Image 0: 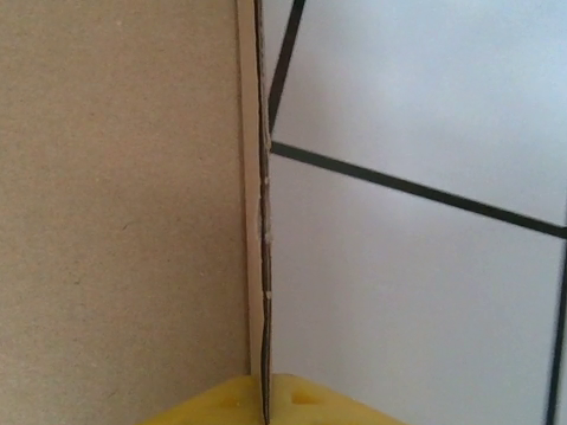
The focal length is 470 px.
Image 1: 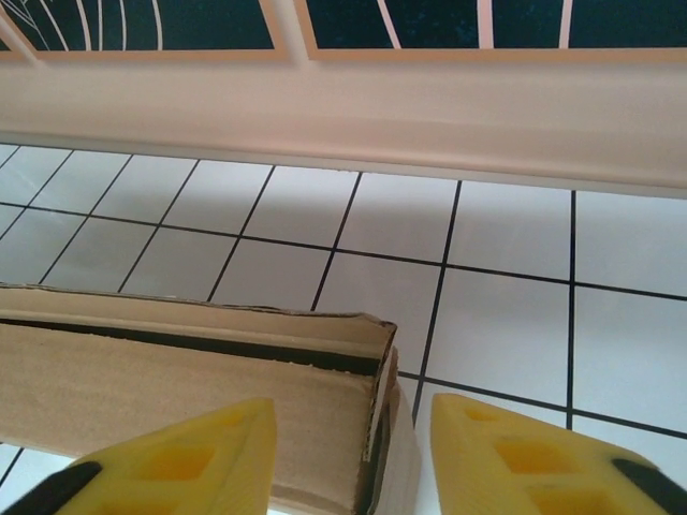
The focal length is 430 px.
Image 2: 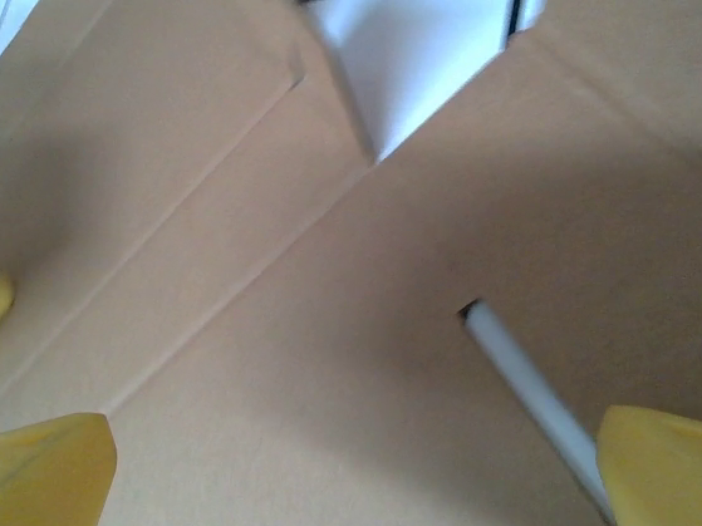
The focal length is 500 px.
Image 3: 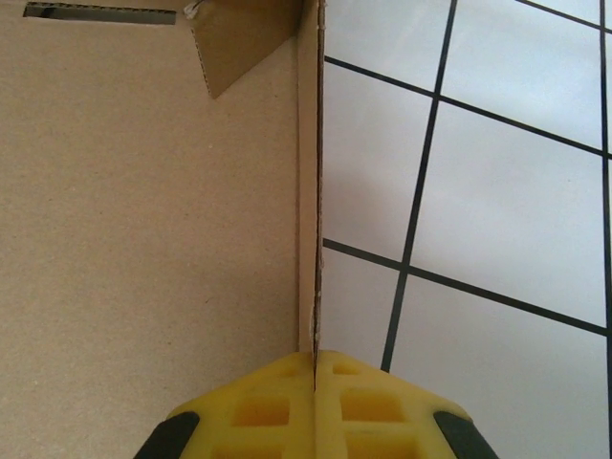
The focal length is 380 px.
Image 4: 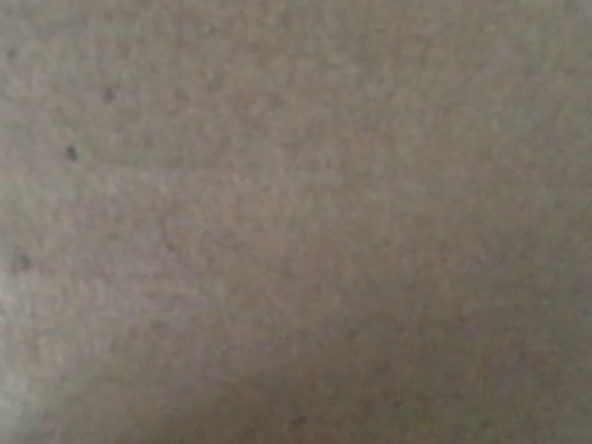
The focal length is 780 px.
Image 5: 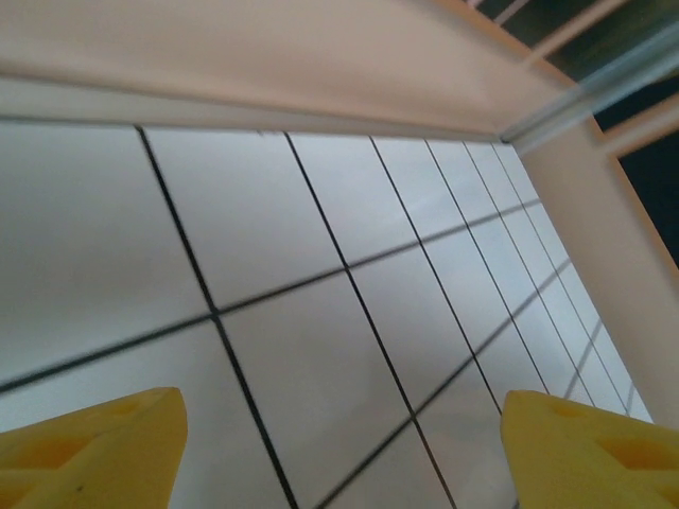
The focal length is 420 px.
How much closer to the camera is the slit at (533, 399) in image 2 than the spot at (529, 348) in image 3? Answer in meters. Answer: 0.051 m
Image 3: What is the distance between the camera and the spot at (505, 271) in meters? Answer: Approximately 0.174 m
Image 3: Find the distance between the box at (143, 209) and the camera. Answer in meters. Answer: Approximately 0.145 m
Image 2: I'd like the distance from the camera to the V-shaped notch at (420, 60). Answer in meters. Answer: Approximately 0.150 m
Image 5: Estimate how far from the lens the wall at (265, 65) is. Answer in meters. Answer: Approximately 0.252 m
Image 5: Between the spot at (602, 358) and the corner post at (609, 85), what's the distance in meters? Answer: Approximately 0.390 m
